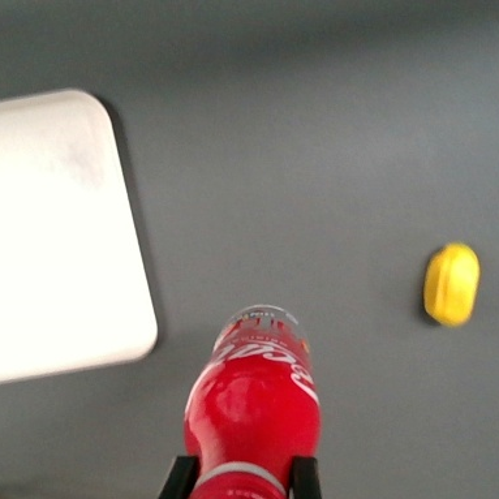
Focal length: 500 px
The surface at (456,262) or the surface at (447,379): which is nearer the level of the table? the surface at (447,379)
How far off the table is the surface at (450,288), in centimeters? 4.3 cm
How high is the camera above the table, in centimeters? 51.4 cm
